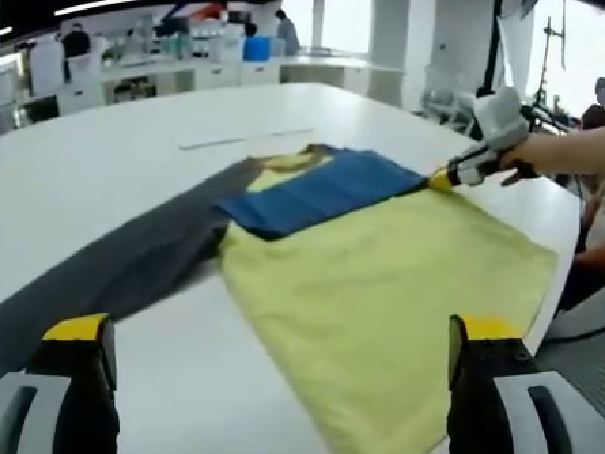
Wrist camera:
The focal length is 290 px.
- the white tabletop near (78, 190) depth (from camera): 34.3 cm.
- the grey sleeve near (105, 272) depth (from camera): 23.0 cm.
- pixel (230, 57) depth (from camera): 216.5 cm.
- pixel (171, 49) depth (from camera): 450.4 cm.
